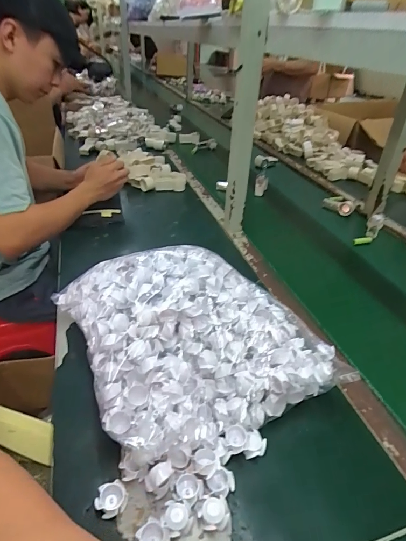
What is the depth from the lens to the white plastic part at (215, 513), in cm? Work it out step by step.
Edges: (213, 496), (213, 531)
Physical size across the view ≈ 3.7 cm
Size in the image = 531 − 496 = 35 px
Focal length ≈ 340 px
Depth = focal length × physical size ÷ size in the image = 340 × 3.7 ÷ 35 = 35.9 cm
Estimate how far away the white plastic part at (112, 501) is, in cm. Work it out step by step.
Edges: (111, 482), (111, 519)
Physical size across the view ≈ 4.1 cm
Size in the image = 519 − 482 = 37 px
Depth = focal length × physical size ÷ size in the image = 340 × 4.1 ÷ 37 = 37.7 cm
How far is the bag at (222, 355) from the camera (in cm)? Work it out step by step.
Edges: (97, 264), (263, 455)
Physical size across the view ≈ 37.5 cm
Size in the image = √((263 − 97)² + (455 − 264)²) = 253 px
Depth = focal length × physical size ÷ size in the image = 340 × 37.5 ÷ 253 = 50.4 cm
